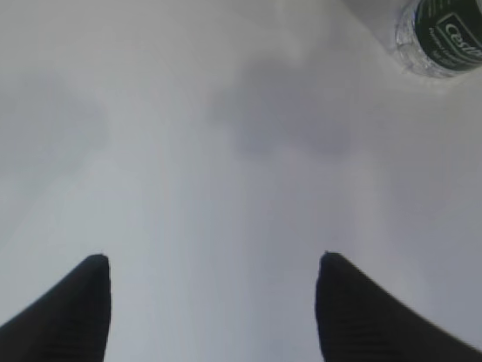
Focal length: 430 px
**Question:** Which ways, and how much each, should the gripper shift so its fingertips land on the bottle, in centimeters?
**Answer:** Right 13.1 cm, up 6.1 cm, forward 16.0 cm.

